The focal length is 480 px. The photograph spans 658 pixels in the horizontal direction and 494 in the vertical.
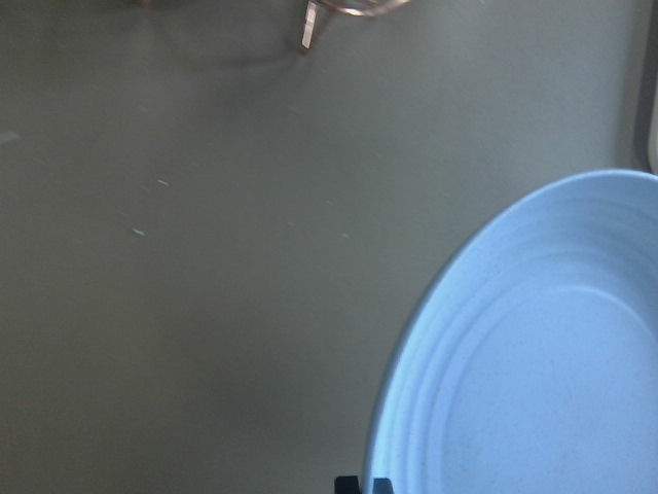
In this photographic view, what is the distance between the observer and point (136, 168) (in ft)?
0.804

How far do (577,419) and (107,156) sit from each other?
0.246 meters

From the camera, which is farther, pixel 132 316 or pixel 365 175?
pixel 365 175

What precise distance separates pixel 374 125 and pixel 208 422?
7.57 inches

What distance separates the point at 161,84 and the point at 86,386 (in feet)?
0.517

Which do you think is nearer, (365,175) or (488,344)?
(488,344)

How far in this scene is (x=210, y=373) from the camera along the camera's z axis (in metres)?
0.255

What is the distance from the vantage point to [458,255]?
0.169 metres

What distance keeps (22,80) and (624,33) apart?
391mm

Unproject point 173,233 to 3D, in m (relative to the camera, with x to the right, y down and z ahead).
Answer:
(-0.082, -0.009, 0.250)

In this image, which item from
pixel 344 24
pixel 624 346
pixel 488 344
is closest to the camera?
pixel 488 344

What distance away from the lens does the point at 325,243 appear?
0.275 m

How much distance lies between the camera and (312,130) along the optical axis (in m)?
0.274

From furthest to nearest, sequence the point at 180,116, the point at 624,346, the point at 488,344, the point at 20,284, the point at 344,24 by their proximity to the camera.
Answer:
the point at 344,24, the point at 180,116, the point at 20,284, the point at 624,346, the point at 488,344

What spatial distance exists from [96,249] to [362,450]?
7.25 inches

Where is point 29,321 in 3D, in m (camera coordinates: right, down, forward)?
(-0.144, 0.034, 0.229)

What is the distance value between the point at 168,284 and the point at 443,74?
20.8 cm

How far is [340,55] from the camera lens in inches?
11.04

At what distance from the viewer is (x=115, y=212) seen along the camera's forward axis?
242 millimetres

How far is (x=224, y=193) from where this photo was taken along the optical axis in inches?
10.18

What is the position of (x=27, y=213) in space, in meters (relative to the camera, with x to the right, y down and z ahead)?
(-0.146, -0.017, 0.230)

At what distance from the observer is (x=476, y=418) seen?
179mm

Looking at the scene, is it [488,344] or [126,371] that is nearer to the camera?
[488,344]
